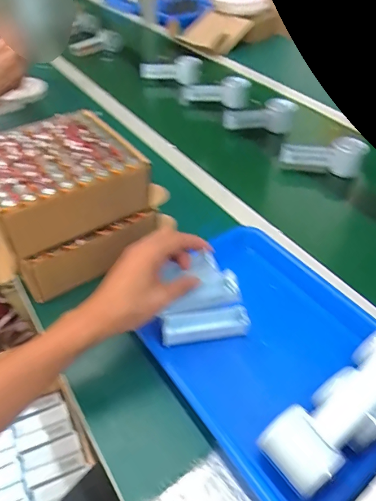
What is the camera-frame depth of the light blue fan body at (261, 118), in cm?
87.8
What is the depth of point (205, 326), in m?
0.471
